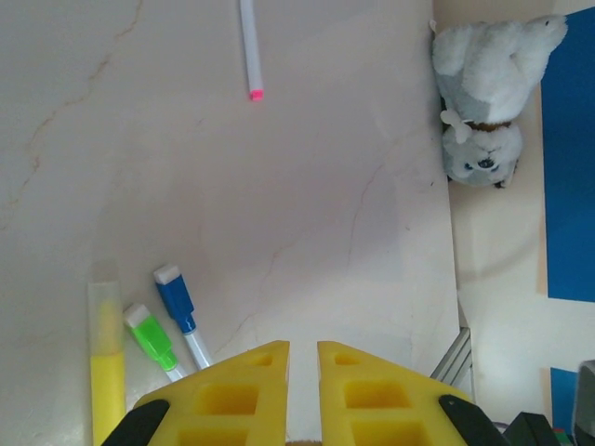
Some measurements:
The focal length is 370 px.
**Question:** Let me know the depth of the point at 400,268.
[A] 30.8 centimeters [B] 45.0 centimeters
**Answer:** [B]

**Question:** Okay, the point at 310,47 versus the point at 83,190: which one's closer to the camera?
[A] the point at 310,47 [B] the point at 83,190
**Answer:** [B]

**Question:** How far off is the point at 228,285 from whoever took this picture?
[A] 24.7 centimeters [B] 37.9 centimeters
**Answer:** [A]

**Question:** How far away does the point at 575,361 sit from the point where this was shot?
[A] 17.3 centimeters [B] 31.7 centimeters [C] 58.0 centimeters
**Answer:** [C]

